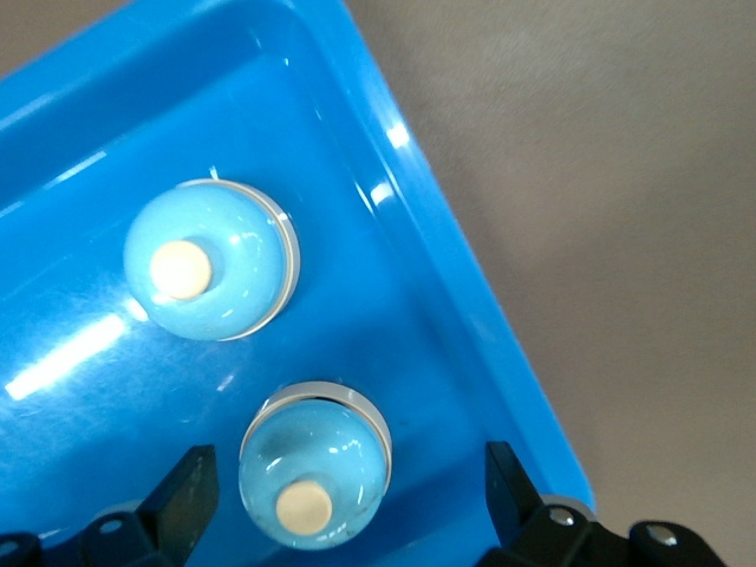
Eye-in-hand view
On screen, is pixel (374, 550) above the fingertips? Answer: no
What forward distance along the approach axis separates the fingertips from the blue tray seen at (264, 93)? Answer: 1.4 inches
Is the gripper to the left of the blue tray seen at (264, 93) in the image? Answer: no
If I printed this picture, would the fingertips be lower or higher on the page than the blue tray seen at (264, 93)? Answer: lower
